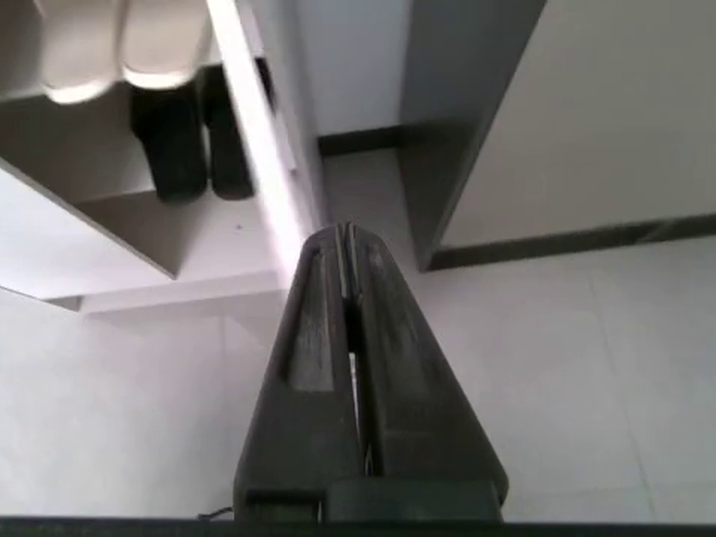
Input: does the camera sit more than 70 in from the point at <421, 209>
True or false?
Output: false
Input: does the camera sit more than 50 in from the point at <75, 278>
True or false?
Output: false
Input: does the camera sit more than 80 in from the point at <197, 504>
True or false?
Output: false
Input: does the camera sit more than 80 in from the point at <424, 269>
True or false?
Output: false
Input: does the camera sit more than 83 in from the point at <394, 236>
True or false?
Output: false
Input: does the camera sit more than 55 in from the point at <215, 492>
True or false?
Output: false
